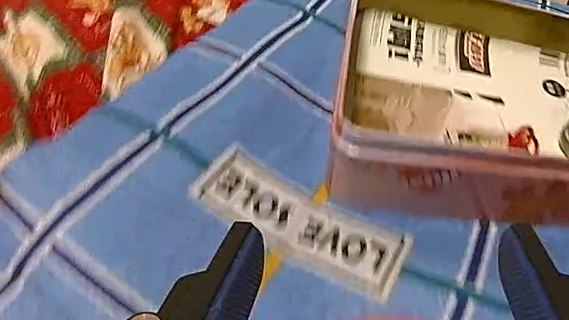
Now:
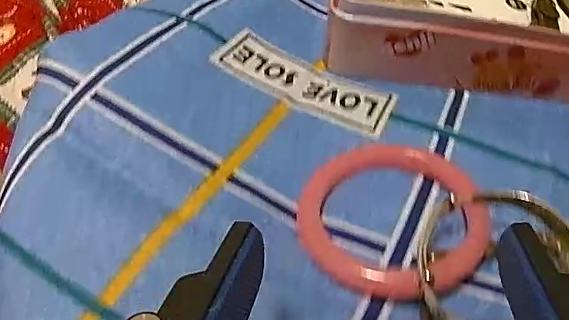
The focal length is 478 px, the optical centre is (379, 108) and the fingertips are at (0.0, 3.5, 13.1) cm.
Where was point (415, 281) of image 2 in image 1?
out of view
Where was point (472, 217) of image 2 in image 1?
out of view
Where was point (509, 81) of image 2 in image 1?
[544, 214]
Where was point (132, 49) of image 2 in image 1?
[97, 181]
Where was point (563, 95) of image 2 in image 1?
out of view
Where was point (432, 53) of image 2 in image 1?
[455, 186]
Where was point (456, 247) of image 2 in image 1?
out of view
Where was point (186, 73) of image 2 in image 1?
[160, 214]
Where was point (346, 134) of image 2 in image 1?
[347, 297]
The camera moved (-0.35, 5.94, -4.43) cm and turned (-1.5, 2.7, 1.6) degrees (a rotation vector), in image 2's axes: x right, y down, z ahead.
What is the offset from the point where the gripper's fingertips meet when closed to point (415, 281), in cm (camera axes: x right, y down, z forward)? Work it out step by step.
In image 1: out of view, so can't triangulate
Estimated depth ~ 16.5 cm
Right of the camera ~ 1.3 cm
Down from the camera ~ 6.3 cm
Offset = (right, down, depth) - fingertips = (1.3, 6.3, 16.5) - (0.0, 3.5, 13.1) = (1.3, 2.8, 3.4) cm
Between the fingers? no
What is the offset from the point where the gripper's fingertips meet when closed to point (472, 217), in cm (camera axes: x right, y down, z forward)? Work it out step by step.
In image 1: out of view, so can't triangulate
Estimated depth ~ 18.8 cm
Right of the camera ~ 3.8 cm
Down from the camera ~ 4.4 cm
Offset = (right, down, depth) - fingertips = (3.8, 4.4, 18.8) - (0.0, 3.5, 13.1) = (3.8, 0.9, 5.7) cm
Between the fingers? no
